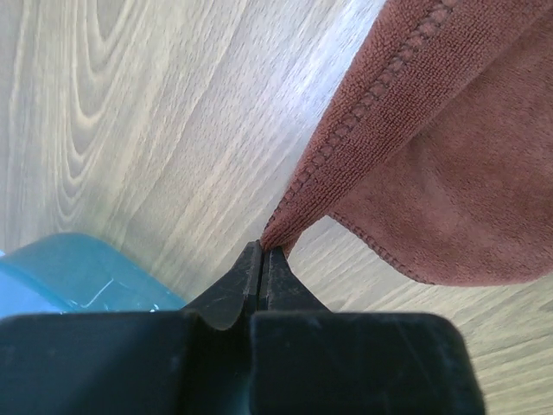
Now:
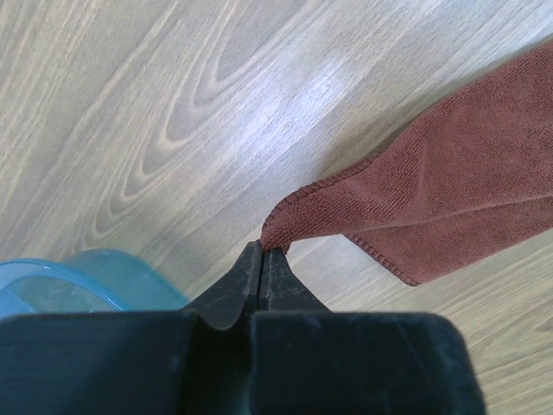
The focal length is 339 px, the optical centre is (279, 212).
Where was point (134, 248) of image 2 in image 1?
[97, 229]
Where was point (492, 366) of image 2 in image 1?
[487, 350]
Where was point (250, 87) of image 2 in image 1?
[135, 41]
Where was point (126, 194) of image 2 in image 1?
[72, 177]
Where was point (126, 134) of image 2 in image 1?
[50, 115]
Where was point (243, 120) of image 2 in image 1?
[141, 82]
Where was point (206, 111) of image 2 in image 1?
[106, 77]
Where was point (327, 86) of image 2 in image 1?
[211, 22]
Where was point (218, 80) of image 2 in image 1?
[103, 39]
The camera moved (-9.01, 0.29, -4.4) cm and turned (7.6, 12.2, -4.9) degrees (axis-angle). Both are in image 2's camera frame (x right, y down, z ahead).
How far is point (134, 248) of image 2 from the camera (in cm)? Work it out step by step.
In image 1: (97, 229)
Lens distortion: small
Without the rotation = (97, 229) rotated by (-7.6, -12.2, 4.9) degrees = (-17, 259)
Shift in x = -17 - 134 = -151 px
Pixels from centre = -17 - 279 = -296 px
Depth = (focal length · move right - pixels from centre · move ahead) / shift = (339 · (-9.01) - (-296) · (-4.4)) / (-151) = (-3054.39 - 1302.4) / (-151) = -4356.79 / (-151) = 28.9 cm
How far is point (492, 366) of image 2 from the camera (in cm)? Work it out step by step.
In image 1: (487, 350)
Lens distortion: small
Without the rotation = (487, 350) rotated by (-7.6, -12.2, 4.9) degrees = (394, 403)
Shift in x = 394 - 492 = -98 px
Pixels from centre = 394 - 279 = 115 px
Depth = (focal length · move right - pixels from centre · move ahead) / shift = (339 · (-9.01) - 115 · (-4.4)) / (-98) = (-3054.39 - (-506)) / (-98) = -2548.39 / (-98) = 26.0 cm
